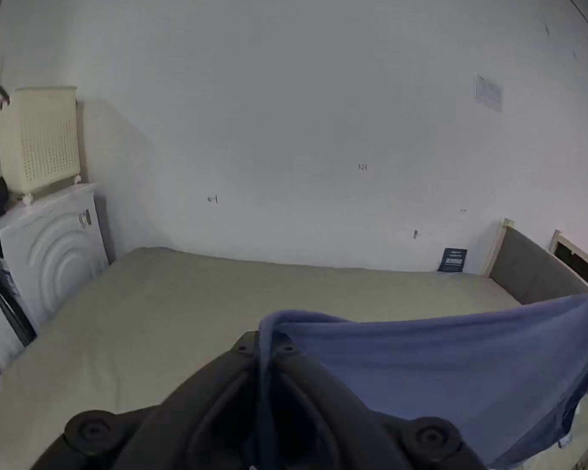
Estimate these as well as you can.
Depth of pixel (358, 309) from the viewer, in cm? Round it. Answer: That's 85 cm.
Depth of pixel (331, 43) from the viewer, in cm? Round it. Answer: That's 78 cm.
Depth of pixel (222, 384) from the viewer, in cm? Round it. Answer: That's 7 cm.
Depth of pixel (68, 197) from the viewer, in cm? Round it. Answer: That's 70 cm.
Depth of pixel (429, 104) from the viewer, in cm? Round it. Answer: That's 87 cm.
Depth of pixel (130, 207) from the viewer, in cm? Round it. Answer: That's 104 cm.
